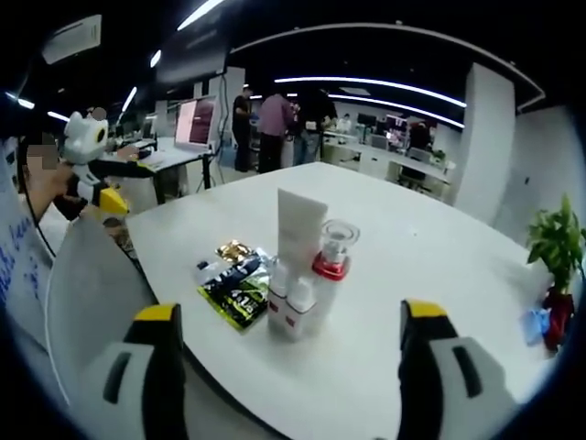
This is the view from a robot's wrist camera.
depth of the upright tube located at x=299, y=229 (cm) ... 20.4
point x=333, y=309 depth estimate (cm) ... 28.2
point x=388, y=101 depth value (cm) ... 367.0
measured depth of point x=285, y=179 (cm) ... 84.5
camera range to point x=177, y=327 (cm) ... 7.3
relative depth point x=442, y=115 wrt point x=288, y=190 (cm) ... 239.0
